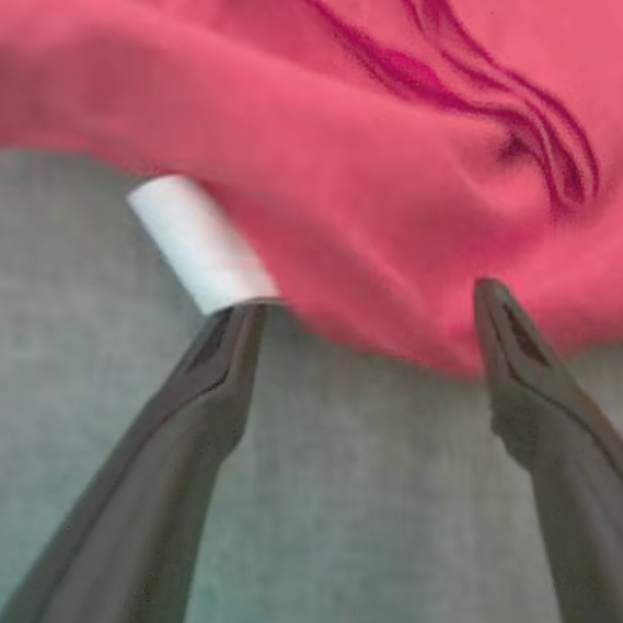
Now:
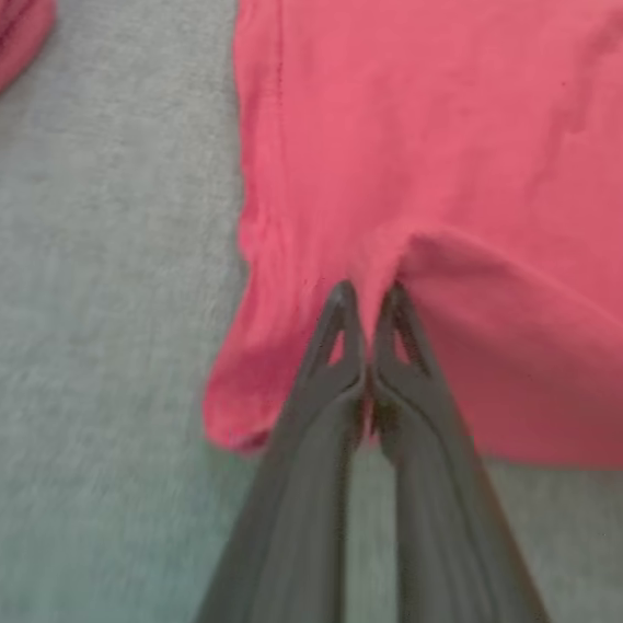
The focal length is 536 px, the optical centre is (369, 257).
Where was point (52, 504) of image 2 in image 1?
out of view
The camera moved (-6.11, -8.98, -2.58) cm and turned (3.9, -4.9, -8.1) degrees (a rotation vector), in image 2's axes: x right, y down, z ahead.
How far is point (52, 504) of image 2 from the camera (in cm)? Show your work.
Same point in image 1: out of view, so can't triangulate
Depth by eye: about 11.3 cm
